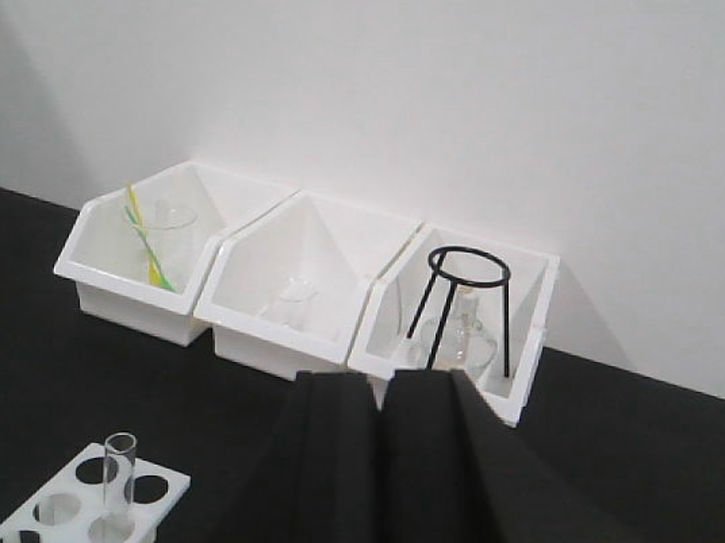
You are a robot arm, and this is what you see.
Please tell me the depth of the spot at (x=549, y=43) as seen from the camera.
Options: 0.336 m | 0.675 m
0.675 m
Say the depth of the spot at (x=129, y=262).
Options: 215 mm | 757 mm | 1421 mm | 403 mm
757 mm
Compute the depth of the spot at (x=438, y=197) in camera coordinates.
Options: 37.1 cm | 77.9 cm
77.9 cm
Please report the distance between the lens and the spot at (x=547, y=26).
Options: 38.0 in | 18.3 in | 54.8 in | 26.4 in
26.4 in
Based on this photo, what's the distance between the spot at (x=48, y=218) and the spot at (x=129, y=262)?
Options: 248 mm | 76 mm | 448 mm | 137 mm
248 mm
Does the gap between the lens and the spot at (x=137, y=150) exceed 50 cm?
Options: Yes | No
Yes
